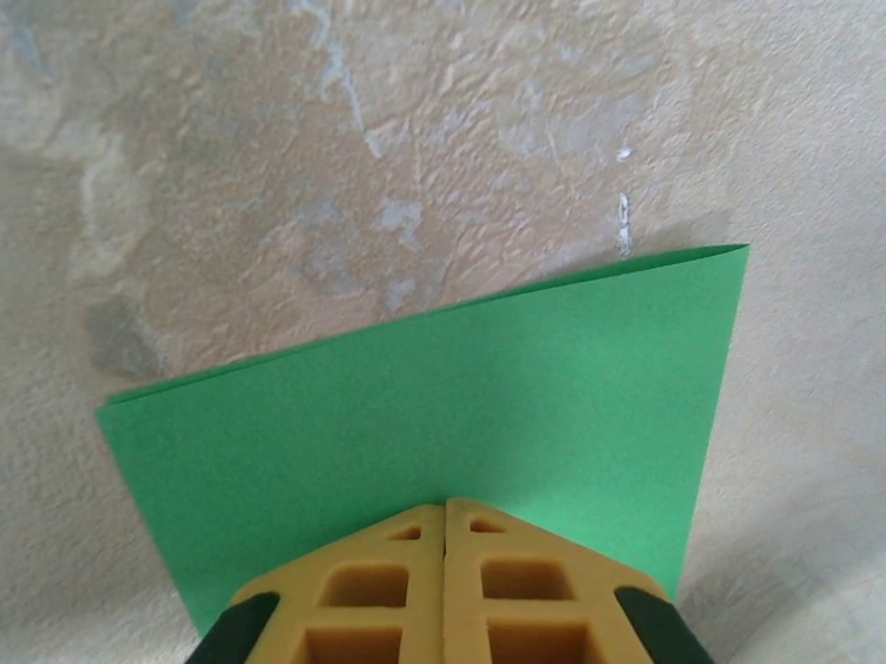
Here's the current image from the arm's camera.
So is the green paper sheet at (555, 401) left of the fingers, or right of them?
From what I can see, right.
how far is the green paper sheet at (555, 401) in front of gripper along the direction its pointing
Answer in centimeters.
Roughly 0.8 centimeters ahead of the tips.
Robot, how far up or down in your own frame do you need to shift to line up with the green paper sheet at (555, 401) in centimeters?
Around 2.1 centimeters up, I think.
